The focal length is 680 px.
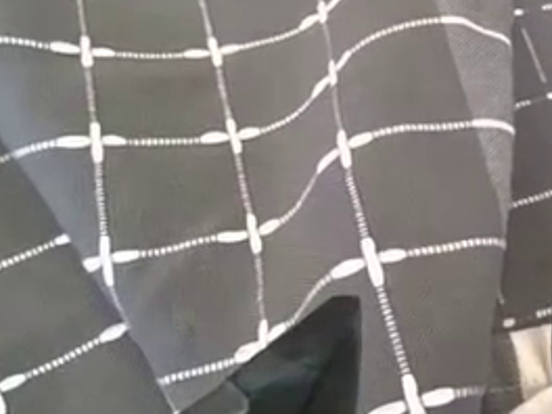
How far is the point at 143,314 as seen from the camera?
0.185 meters

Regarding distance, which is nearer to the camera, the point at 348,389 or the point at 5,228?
the point at 348,389

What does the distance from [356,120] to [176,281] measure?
0.211 feet

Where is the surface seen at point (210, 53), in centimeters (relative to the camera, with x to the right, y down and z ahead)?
(-1.9, -4.6, 21.1)

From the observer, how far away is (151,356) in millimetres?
181

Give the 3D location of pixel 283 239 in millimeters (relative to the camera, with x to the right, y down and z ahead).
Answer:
(3, 9, 184)

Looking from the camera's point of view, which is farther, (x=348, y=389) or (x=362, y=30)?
(x=362, y=30)

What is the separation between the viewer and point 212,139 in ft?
0.659

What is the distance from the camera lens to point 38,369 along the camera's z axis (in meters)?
0.185

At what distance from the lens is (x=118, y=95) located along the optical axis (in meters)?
0.210

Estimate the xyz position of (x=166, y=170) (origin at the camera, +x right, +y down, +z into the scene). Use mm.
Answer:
(-30, -10, 199)

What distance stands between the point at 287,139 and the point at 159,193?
0.038 m

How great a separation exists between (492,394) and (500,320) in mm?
19

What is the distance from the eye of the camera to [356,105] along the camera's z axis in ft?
0.606

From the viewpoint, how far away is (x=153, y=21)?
0.218 m

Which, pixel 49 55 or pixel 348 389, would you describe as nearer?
pixel 348 389

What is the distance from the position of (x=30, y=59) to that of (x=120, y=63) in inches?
1.06

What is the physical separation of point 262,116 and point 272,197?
0.026 metres

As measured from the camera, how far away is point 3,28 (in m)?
0.224

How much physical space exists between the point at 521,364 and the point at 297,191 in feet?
0.248

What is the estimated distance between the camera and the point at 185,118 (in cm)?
20.5
